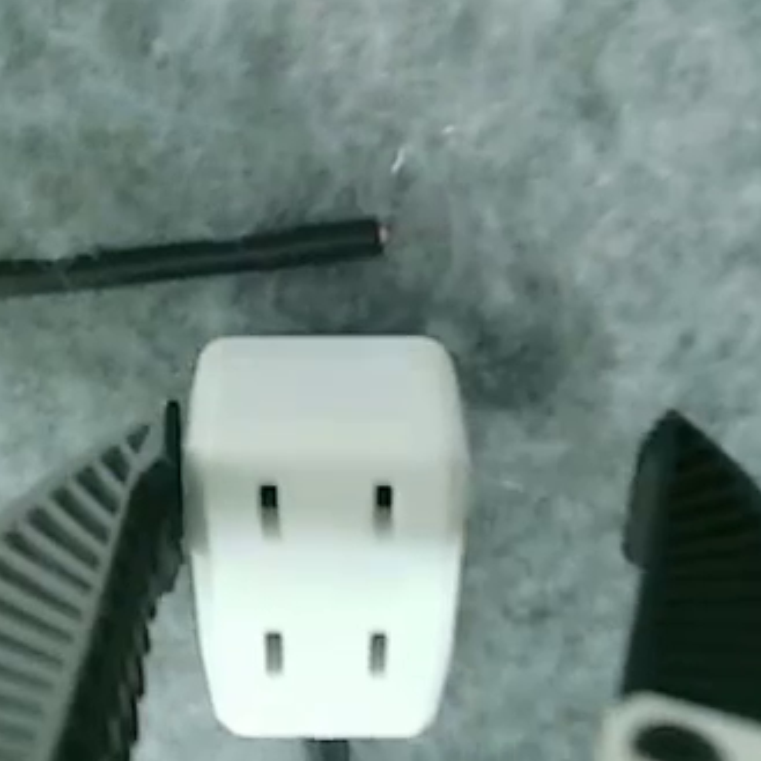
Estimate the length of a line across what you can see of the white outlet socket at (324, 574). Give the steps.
Actual size ≈ 2.9 cm
Endpoints: (190, 574), (461, 574)
Size in the image = 461 − 190 = 271 px
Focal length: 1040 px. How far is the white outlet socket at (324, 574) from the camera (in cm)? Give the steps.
Distance = focal length × actual size / size in the image = 1040 × 2.9 / 271 = 11.1 cm
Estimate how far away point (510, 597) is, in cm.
14.4
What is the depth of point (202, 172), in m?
0.13
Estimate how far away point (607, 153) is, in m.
0.12
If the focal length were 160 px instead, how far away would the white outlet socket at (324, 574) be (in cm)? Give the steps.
Distance = focal length × actual size / size in the image = 160 × 2.9 / 271 = 1.7 cm
